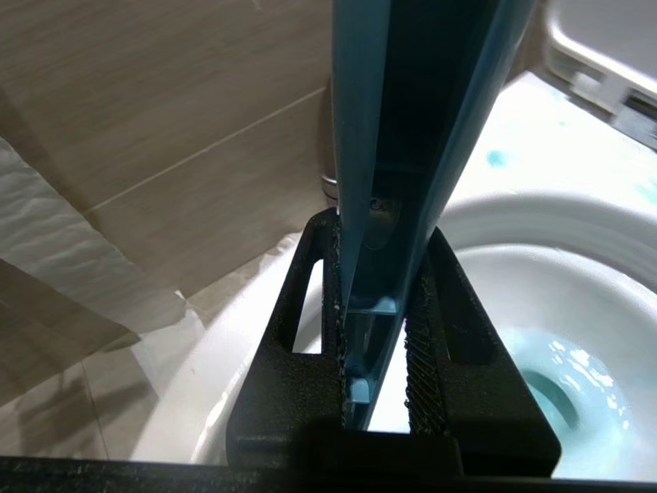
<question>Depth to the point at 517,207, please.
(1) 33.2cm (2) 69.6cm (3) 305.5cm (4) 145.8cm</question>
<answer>(1)</answer>
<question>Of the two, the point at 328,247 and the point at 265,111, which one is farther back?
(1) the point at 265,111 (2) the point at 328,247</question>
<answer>(1)</answer>
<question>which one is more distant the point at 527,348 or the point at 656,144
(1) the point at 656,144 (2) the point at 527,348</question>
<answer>(2)</answer>
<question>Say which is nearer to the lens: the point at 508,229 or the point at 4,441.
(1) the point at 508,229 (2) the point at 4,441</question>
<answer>(1)</answer>
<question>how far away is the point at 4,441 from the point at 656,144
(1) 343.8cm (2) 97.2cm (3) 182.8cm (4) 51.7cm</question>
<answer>(2)</answer>
